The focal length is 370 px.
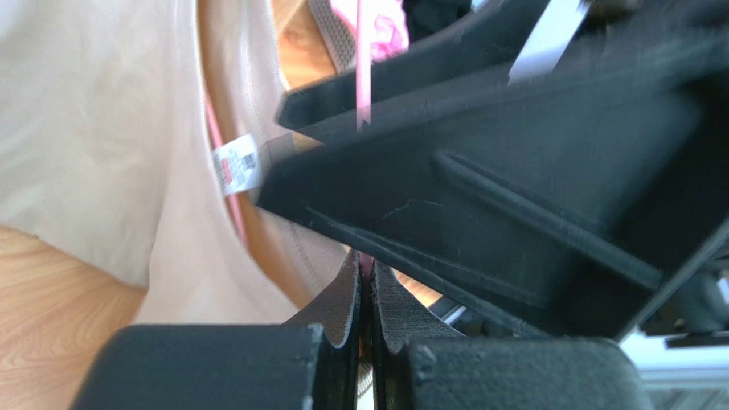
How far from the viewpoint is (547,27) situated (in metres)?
0.138

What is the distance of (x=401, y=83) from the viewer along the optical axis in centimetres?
13.8

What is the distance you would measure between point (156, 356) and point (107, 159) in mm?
459

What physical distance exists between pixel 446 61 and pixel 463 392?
0.426ft

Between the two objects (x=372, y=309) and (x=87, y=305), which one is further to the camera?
(x=87, y=305)

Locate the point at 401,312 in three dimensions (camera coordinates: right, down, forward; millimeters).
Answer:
(7, 23, 83)

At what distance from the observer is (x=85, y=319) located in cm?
35.2

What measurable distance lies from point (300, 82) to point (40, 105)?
1.230ft

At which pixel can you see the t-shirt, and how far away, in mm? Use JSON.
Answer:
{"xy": [103, 145], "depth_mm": 399}

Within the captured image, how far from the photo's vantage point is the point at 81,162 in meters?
0.387

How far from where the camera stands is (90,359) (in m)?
0.344

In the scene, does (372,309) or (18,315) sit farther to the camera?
(18,315)

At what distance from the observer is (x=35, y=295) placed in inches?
13.17

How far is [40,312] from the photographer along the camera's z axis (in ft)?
1.092

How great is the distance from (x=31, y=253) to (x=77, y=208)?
0.056 meters

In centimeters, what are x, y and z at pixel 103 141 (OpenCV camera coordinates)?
(-29.0, -7.3, 39.9)

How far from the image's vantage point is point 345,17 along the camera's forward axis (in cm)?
60.4

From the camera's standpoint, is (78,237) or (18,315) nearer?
(18,315)
